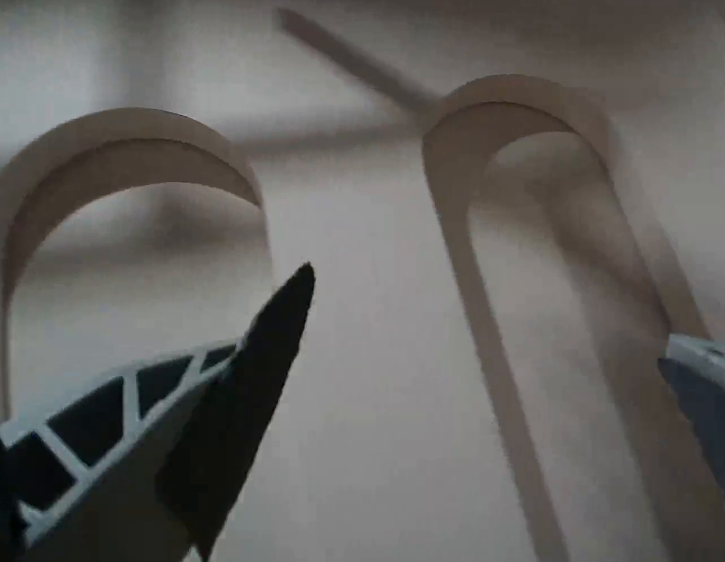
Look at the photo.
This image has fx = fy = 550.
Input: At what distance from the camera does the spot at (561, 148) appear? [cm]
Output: 202.6 cm
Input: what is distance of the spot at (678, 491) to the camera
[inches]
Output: 65.8 in
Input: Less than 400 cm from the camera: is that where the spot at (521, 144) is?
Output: yes
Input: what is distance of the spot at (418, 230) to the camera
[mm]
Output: 1663 mm
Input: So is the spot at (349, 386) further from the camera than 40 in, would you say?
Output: yes
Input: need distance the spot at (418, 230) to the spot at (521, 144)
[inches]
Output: 26.4 in
